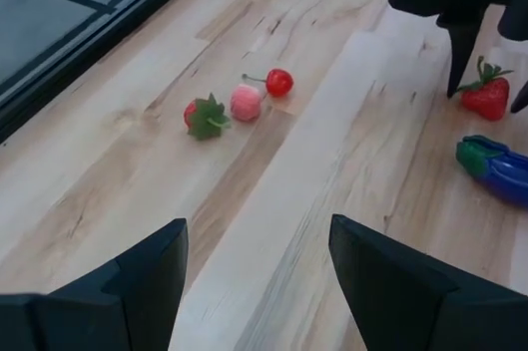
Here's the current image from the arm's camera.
Rejecting the object shown higher in the frame, which of the strawberry seen at (486,93) or the elongated purple eggplant seen at (508,172) would be chosen? -> the elongated purple eggplant
A caption banner slides in from one edge of the photo. From which edge, top or bottom, must it come to cover the elongated purple eggplant seen at (508,172) before the strawberry seen at (486,93)? -> bottom
